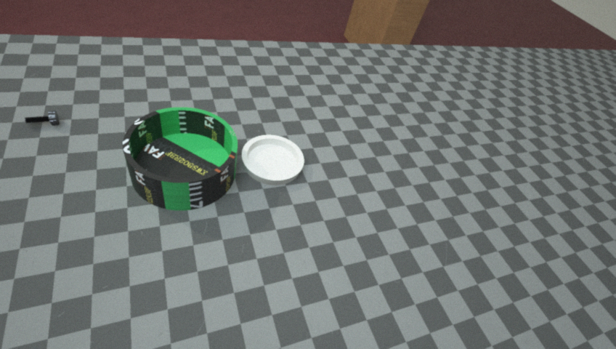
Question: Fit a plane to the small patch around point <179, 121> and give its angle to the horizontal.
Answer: about 90°

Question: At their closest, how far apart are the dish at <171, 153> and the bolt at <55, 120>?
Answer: about 0.07 metres

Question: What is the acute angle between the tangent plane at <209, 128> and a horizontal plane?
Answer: about 90°

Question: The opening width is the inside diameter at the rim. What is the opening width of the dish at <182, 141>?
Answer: about 0.07 metres

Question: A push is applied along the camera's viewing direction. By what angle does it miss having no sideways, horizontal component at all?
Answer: about 43°

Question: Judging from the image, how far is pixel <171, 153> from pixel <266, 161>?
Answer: about 0.08 metres

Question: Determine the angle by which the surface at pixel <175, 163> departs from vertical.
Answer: about 90°

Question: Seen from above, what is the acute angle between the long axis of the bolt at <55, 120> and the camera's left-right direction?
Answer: about 22°

